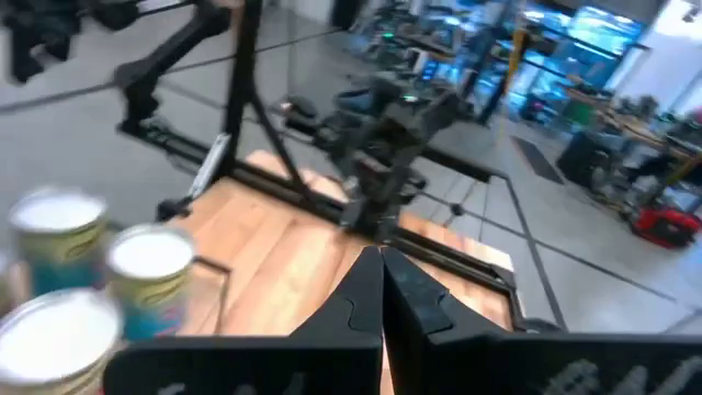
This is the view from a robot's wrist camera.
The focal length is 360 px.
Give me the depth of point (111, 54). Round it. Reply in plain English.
Point (111, 54) appears at a camera distance of 11 ft.
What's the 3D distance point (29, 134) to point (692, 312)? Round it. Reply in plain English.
A straight line from point (29, 134) to point (692, 312) would be 16 ft long.
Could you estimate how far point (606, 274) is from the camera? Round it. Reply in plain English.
Point (606, 274) appears at a camera distance of 10 ft.
